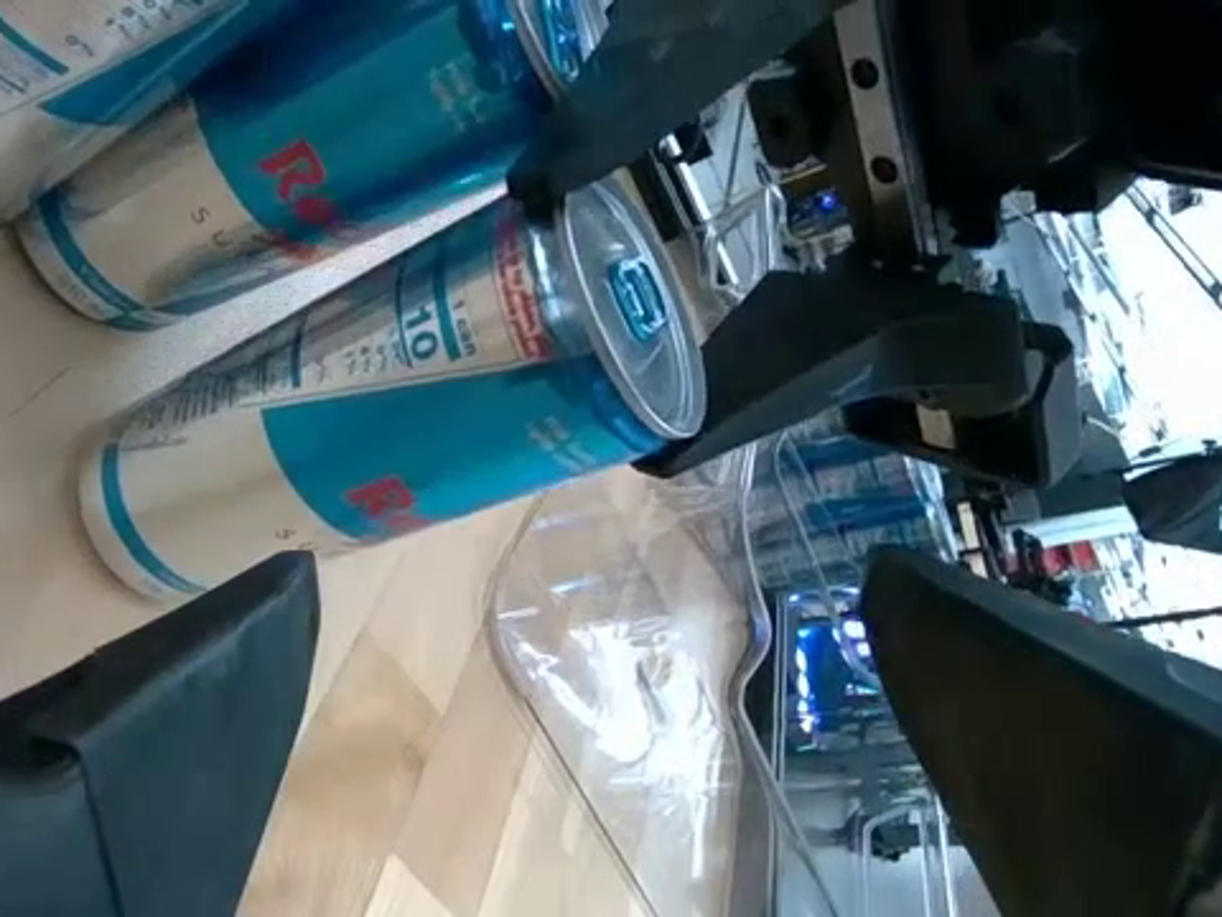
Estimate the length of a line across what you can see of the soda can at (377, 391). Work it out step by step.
Real size ≈ 4.7 cm
Endpoints: (344, 291), (422, 525)
Size in the image = √((422 − 344)² + (525 − 291)²) = 247 px
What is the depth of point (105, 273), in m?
0.195
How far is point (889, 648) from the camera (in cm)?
10.2
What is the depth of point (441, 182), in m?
0.170
